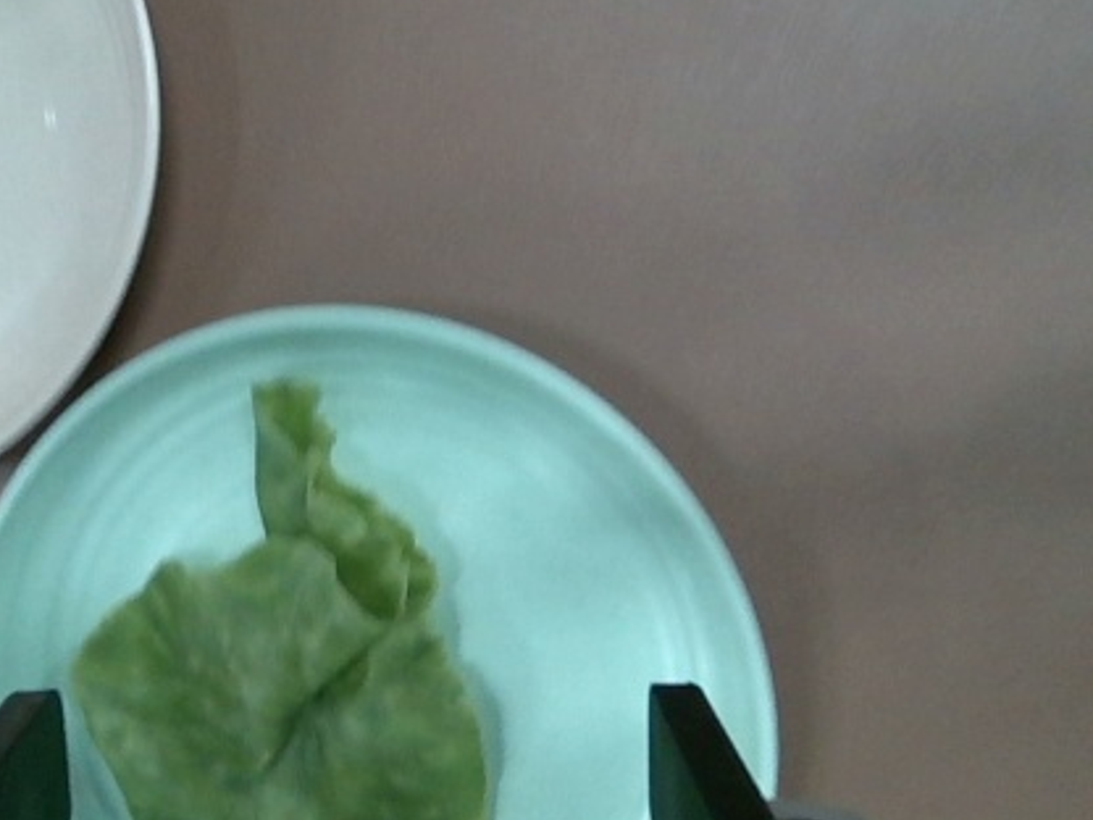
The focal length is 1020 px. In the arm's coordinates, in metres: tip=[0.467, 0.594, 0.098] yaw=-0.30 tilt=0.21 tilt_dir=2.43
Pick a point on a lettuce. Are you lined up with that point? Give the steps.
Lettuce: pixel (287, 739)
Where the gripper would land: (449, 565)
Gap right in the picture ≈ -0.038 m
Gap up in the picture ≈ -0.042 m
Picture right, in the arm's axes = (cos(yaw), sin(yaw)) = (cos(-0.30), sin(-0.30)) = (0.955, -0.296)
Picture up, in the arm's axes = (-sin(yaw), cos(yaw)) = (0.296, 0.955)
Move = gap right * picture right + gap up * picture up = -0.038 * (0.955, -0.296) + (-0.042) * (0.296, 0.955) = (-0.049, -0.029) m
Goal = tip + move = (0.467, 0.594) + (-0.049, -0.029) = (0.418, 0.565) m
Distance to move = sqrt((-0.049)^2 + (-0.029)^2) = 0.057 m
Lined up (within 0.02 m)? 0.057 >= 0.02, so no
